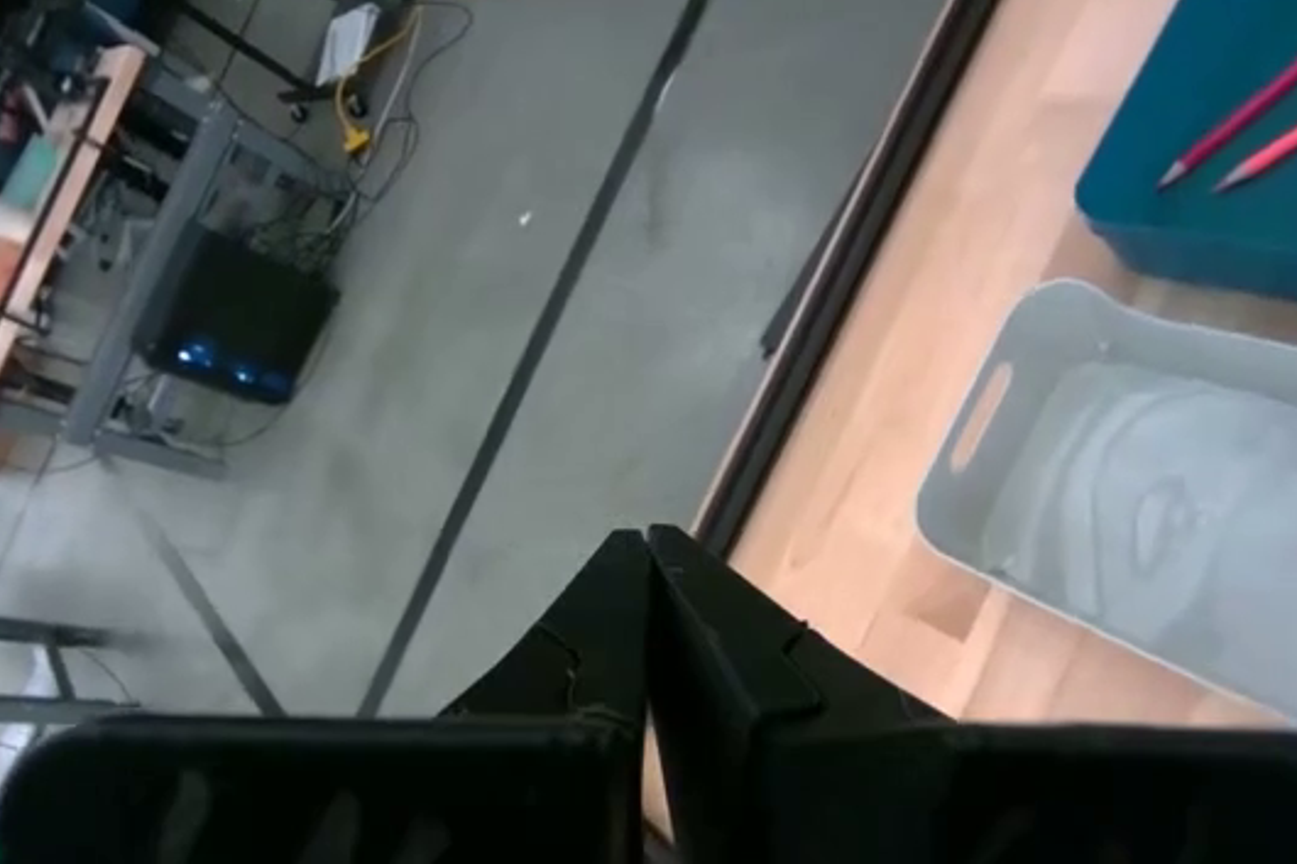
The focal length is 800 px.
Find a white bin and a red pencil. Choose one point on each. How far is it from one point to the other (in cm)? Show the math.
White bin: pixel (1139, 498), depth ≈ 37.3 cm
Red pencil: pixel (1263, 104), depth ≈ 38.7 cm
Offset across the image ≈ 20.6 cm
Depth offset = 38.7 − 37.3 = 1.4 cm
Distance = √(offset across the image² + depth offset²) = √(20.6² + 1.4²) = 20.6 cm
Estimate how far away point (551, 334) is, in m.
1.975
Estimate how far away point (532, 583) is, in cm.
177.3
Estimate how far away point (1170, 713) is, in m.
0.345
